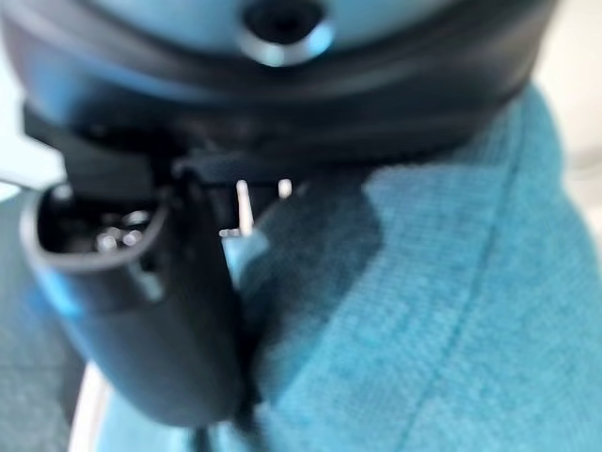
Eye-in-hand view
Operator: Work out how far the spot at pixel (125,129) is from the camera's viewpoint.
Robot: 5 cm
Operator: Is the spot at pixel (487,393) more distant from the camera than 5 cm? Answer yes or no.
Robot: yes
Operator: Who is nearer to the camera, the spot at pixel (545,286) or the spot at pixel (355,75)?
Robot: the spot at pixel (355,75)
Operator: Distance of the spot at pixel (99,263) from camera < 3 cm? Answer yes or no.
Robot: no
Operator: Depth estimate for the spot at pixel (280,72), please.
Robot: 5 cm
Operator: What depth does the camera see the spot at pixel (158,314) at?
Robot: 6 cm
